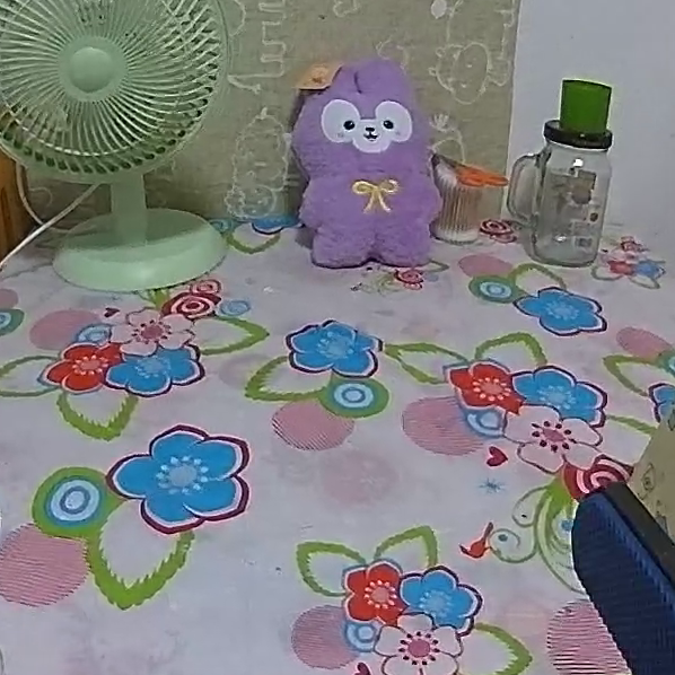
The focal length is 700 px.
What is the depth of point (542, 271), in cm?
66.6
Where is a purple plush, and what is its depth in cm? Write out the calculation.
Pixel: (358, 140)
Opposite edges: (305, 170), (430, 158)
Apparent span = √((430 − 305)² + (170 − 158)²) = 126 px
True span ≈ 12.5 cm
Distance from the camera = focal length × true span ÷ apparent span = 700 × 12.5 ÷ 126 = 69.4 cm
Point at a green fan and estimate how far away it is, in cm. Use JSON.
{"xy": [94, 49], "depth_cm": 48.7}
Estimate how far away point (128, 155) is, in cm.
55.6
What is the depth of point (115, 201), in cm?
65.8
